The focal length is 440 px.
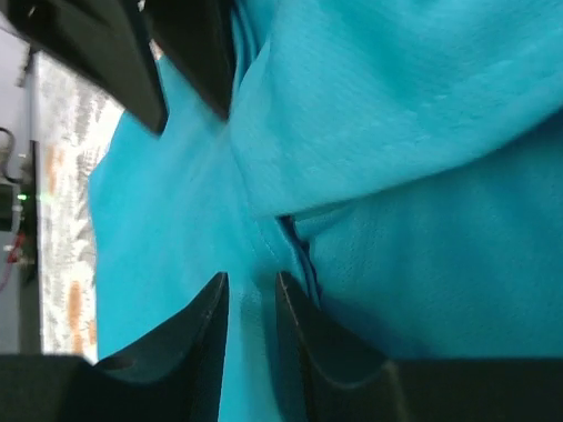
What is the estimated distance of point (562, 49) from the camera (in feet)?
0.244

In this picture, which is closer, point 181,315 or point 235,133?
point 181,315

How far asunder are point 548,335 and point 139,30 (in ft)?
0.503

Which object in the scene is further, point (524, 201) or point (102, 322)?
point (102, 322)

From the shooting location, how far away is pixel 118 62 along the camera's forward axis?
166 millimetres

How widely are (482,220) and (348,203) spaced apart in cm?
3.7

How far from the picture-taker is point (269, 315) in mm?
144

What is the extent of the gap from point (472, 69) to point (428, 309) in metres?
0.052

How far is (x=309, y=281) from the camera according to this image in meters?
0.128

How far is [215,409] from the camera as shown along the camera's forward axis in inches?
4.33

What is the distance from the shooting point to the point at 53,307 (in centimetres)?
40.8

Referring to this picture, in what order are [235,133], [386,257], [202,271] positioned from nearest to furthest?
1. [386,257]
2. [235,133]
3. [202,271]

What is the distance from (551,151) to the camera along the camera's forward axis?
0.087 metres

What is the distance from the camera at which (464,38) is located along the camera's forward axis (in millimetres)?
82

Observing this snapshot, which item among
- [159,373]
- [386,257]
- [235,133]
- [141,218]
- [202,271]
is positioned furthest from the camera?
[141,218]

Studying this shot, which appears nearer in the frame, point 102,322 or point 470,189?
point 470,189

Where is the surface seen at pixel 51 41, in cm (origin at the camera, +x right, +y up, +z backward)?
(-9.4, 7.0, -17.5)

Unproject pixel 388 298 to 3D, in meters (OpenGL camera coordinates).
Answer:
(0.026, -0.022, -0.109)

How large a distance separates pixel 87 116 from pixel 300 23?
32.5 centimetres

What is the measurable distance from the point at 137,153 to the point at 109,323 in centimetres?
9.9

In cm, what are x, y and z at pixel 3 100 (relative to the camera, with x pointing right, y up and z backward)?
(-48.5, 19.3, -73.5)

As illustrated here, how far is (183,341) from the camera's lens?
8.6 centimetres

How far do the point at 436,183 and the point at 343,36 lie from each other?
0.132 ft
